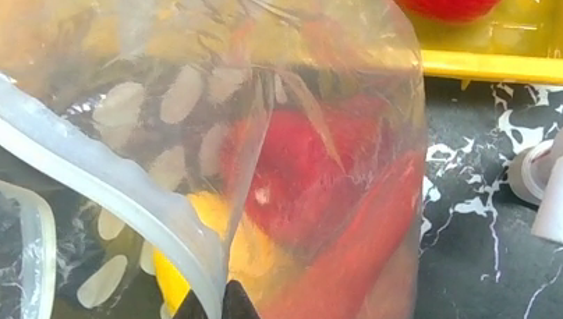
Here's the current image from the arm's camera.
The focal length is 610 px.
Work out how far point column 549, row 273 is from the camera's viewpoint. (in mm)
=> 372 millimetres.
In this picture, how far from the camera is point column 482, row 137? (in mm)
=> 386 millimetres.
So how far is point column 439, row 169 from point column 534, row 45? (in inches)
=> 3.6 inches.
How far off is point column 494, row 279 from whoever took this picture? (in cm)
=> 37.6 centimetres.
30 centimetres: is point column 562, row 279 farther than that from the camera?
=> Yes.
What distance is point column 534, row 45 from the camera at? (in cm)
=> 38.5 centimetres.
